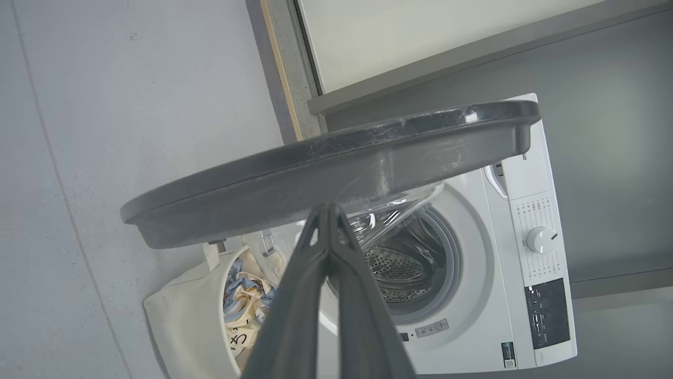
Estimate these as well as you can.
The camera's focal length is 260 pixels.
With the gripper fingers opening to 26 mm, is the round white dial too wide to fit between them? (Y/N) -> Y.
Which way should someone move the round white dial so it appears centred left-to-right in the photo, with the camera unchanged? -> left
